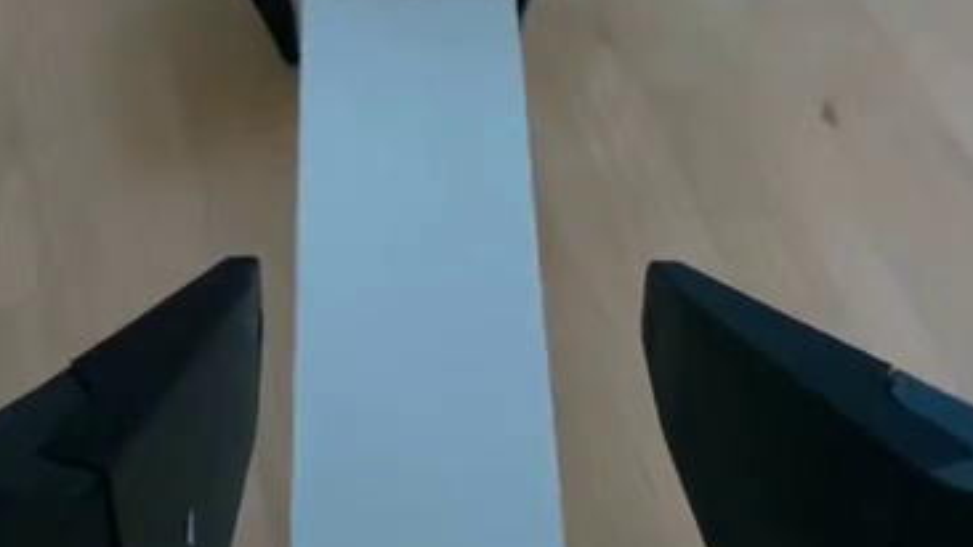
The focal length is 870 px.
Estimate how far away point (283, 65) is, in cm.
26.2
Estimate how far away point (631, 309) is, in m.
0.231
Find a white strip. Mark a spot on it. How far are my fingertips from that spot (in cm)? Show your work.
Where the fingertips would meet: at (448, 299), depth ≈ 10.9 cm
White strip: at (424, 484), depth ≈ 16.5 cm
Forward = object depth - fingertip depth = 16.5 - 10.9 = 5.6 cm
Right of the fingertips ≈ 0.1 cm
Down from the fingertips ≈ 4.5 cm
Distance = sqrt(forward^2 + right^2 + down^2) = sqrt(5.6^2 + 0.1^2 + 4.5^2) = 7.2 cm
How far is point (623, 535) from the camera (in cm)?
20.2
